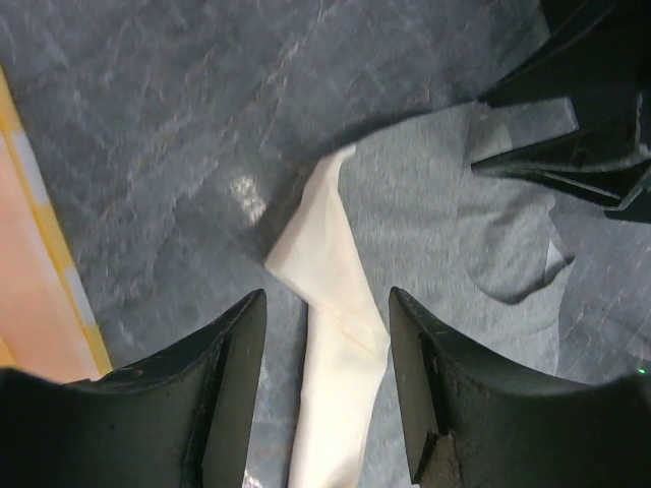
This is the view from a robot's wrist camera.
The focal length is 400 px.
[request] What forward distance along the gripper's pointing direction separates the fingertips from the grey cloth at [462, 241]?
1: 9.1 cm
2: 6.3 cm
[reply] 1: 9.1 cm
[request] What is the remaining forward travel for the fingers to reach the white strip at [21, 142]?
1: 3.9 cm
2: 7.6 cm
[reply] 1: 3.9 cm
[request] How far across, left or right, is the grey cloth from the jaws?
1: 8.9 cm to the left
2: 8.9 cm to the right
[reply] 2: 8.9 cm to the right
[request] By how much, and which way, is the white strip at [21, 142] off to the side of the gripper?
1: 11.0 cm to the right
2: 11.0 cm to the left
[reply] 2: 11.0 cm to the left
